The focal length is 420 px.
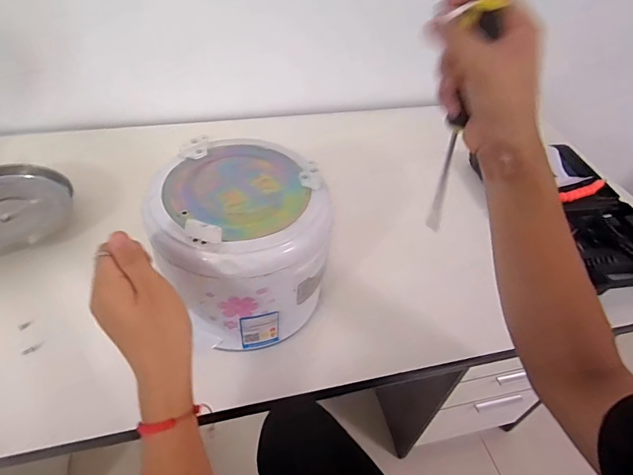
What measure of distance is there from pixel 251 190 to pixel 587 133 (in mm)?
1687

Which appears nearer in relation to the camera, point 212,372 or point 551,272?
point 551,272

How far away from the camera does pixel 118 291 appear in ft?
1.104

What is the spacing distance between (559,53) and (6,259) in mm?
1833

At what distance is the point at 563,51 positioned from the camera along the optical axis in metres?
1.600

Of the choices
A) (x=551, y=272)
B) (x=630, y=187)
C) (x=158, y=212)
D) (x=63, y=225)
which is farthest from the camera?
(x=630, y=187)

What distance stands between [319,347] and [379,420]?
2.239ft

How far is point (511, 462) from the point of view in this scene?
109.7 centimetres

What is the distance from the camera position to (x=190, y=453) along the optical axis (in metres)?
0.343

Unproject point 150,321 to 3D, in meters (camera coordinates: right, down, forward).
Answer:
(-0.133, 0.067, 0.335)

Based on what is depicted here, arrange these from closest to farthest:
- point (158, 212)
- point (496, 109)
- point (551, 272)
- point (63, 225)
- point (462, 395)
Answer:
point (496, 109), point (551, 272), point (158, 212), point (63, 225), point (462, 395)

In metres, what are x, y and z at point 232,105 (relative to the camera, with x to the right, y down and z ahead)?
(-0.161, -0.251, 0.799)

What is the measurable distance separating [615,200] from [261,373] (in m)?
0.646

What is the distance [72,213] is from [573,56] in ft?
5.593

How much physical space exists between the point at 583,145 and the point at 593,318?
1604mm

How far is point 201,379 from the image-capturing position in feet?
1.759

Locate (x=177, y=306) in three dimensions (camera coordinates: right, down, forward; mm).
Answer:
(-118, 58, 356)

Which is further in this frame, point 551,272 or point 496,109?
point 551,272

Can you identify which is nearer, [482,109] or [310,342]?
[482,109]

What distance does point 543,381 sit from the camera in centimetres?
42.2

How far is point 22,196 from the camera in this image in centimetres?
62.5

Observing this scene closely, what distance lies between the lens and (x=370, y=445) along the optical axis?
3.741 ft

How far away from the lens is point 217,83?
0.785m
